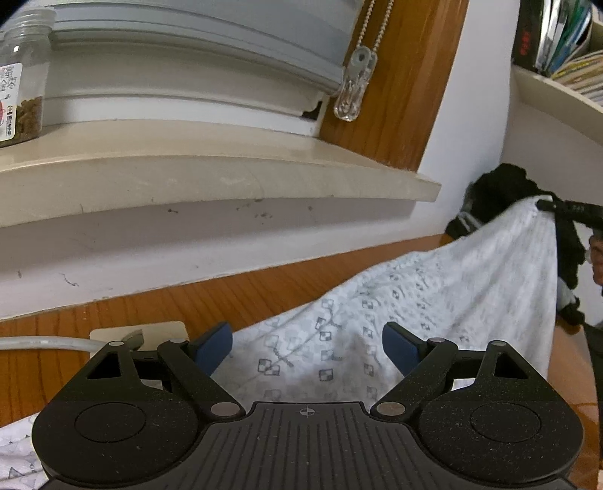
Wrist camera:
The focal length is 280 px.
**Question:** What's the distance to the surface at column 199, row 248 from the camera position in mm? Roughly is fine. Use a full sentence.
**Answer:** By my estimate, the surface at column 199, row 248 is 199mm from the camera.

**Question:** What's the distance to the surface at column 234, row 166 from the camera position in mm? Roughly is fine. Use a full sentence.
**Answer:** By my estimate, the surface at column 234, row 166 is 140mm from the camera.

**Question:** What's the distance to the surface at column 294, row 265 from the camera position in mm? Roughly is fine. Use a full sentence.
**Answer:** By my estimate, the surface at column 294, row 265 is 276mm from the camera.

**Question:** What's the distance to the surface at column 267, row 148 from the camera position in mm? Roughly is fine. Use a full sentence.
**Answer:** By my estimate, the surface at column 267, row 148 is 180mm from the camera.

